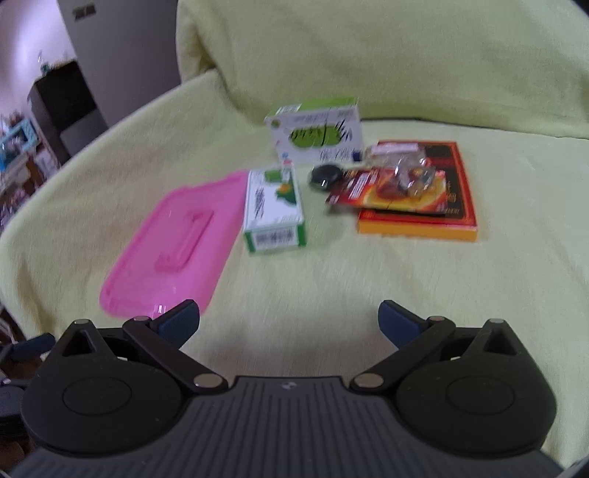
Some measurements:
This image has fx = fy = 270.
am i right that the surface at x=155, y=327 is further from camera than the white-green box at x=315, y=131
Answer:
No
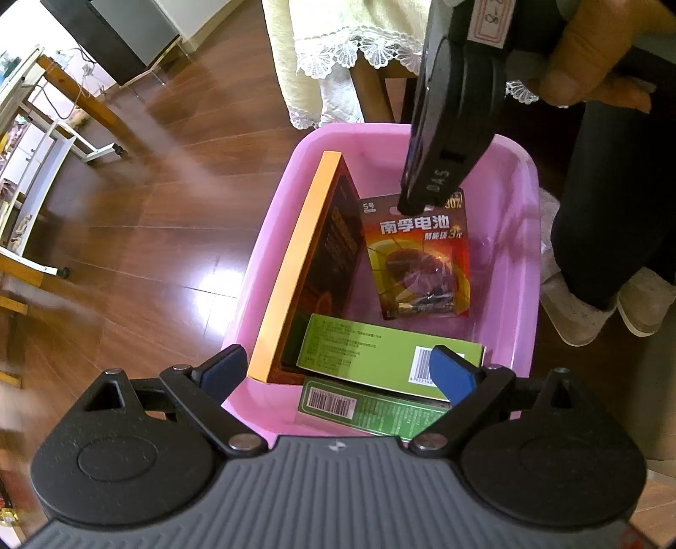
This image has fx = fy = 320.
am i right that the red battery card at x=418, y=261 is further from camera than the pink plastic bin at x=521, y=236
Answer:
Yes
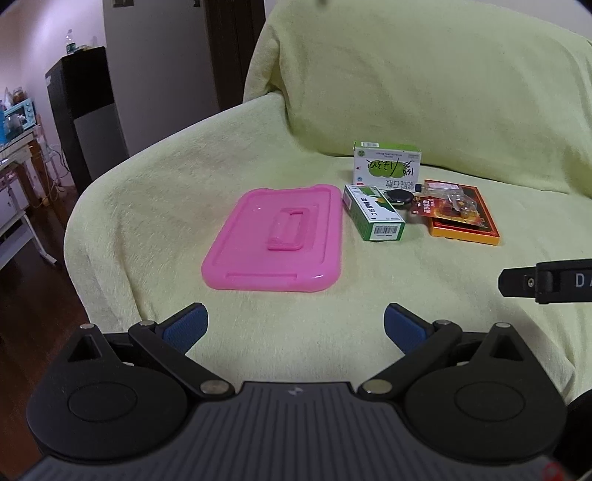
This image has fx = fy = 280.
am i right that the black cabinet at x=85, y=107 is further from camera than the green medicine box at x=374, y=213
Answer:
Yes
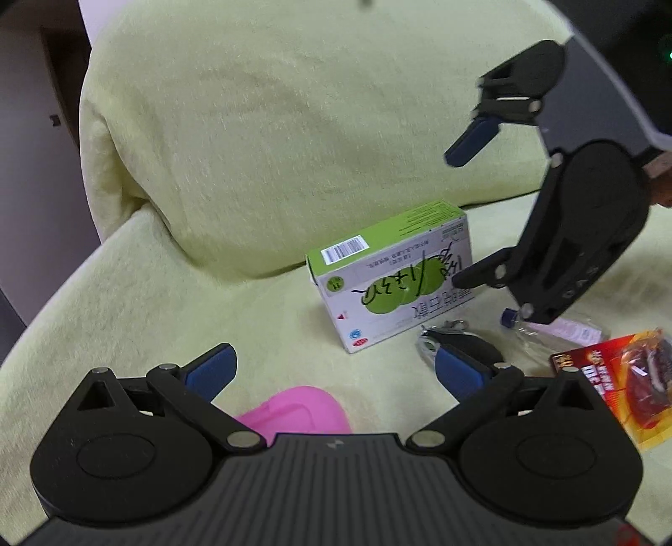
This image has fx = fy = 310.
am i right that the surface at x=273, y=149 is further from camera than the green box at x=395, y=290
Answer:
Yes
